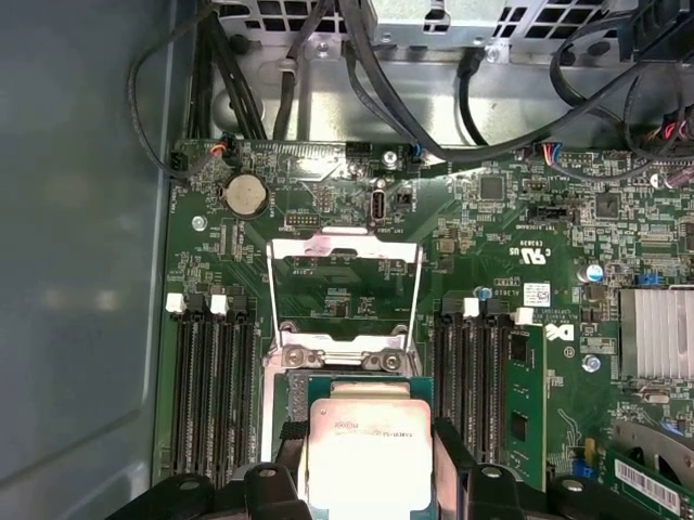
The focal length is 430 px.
From the cpu cover @ (344,246) to point (226,57) it is 12.2 centimeters.
Between the cpu cover @ (344,246) and point (296,445), the one closer to the camera is point (296,445).
The real-world distance between point (436,133) and point (441,185) is approximately 3.5 centimeters.
